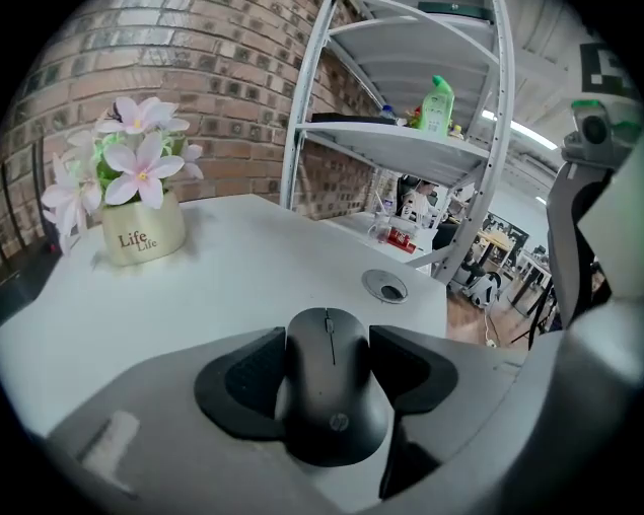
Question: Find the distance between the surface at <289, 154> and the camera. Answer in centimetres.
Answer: about 46.4 cm

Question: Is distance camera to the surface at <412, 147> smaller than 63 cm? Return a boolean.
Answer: true

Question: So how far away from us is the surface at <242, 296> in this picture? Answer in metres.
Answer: about 0.140 m

